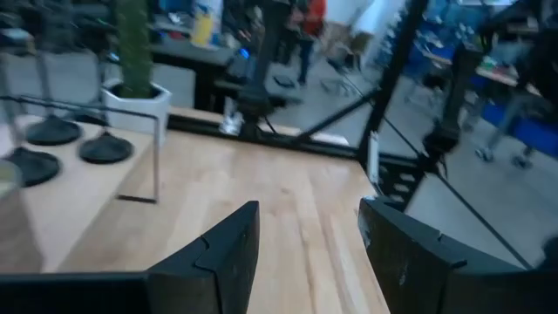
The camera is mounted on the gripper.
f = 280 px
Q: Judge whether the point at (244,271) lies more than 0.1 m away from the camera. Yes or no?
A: no
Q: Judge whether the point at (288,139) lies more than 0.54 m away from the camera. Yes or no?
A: yes
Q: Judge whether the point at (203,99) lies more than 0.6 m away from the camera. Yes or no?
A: yes
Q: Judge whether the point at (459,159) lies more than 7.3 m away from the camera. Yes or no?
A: no
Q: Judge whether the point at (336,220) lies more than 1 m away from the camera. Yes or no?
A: no
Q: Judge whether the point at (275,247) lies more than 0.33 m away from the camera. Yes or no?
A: yes
